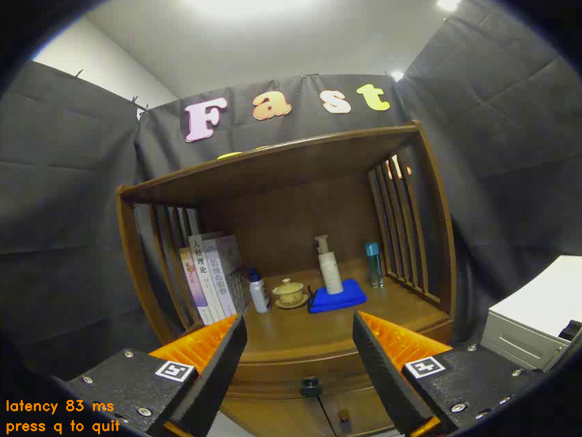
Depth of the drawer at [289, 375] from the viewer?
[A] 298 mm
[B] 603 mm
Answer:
A
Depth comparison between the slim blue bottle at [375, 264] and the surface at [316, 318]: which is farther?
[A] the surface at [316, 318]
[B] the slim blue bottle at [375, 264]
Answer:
B
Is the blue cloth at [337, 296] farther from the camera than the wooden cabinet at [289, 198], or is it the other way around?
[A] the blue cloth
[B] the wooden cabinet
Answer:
B
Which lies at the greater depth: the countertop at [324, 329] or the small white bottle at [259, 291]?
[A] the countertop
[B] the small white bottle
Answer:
B
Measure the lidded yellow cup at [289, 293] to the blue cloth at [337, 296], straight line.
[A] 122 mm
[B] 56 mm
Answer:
A
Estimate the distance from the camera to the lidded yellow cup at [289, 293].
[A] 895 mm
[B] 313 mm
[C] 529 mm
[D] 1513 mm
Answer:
C
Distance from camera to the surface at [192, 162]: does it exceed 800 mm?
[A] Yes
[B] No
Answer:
A
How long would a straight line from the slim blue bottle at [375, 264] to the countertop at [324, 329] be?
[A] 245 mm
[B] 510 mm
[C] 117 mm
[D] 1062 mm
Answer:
A
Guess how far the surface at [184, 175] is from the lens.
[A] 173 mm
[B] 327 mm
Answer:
B
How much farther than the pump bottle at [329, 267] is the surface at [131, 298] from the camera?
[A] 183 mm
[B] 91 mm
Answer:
A
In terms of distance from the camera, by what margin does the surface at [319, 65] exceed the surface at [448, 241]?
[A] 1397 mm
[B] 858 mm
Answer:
A
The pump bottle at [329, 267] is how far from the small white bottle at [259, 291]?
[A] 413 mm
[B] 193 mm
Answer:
B
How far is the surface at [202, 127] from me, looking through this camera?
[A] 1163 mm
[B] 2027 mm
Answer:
A
